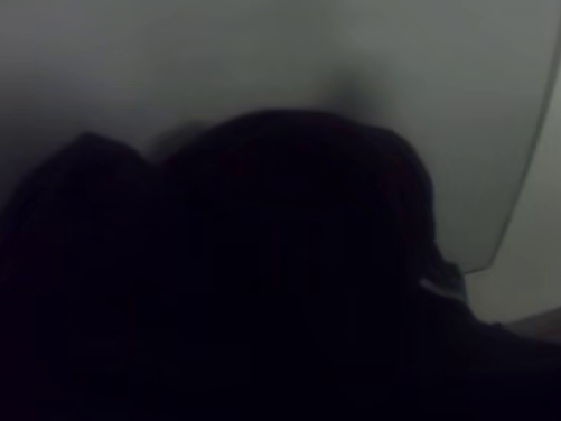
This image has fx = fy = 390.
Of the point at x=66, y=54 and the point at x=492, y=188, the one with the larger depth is the point at x=492, y=188.
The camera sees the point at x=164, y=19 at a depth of 384 mm.
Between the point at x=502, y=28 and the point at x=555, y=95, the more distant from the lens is the point at x=555, y=95.
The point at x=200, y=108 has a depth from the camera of 467 mm.
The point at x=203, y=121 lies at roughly 481 mm from the camera.
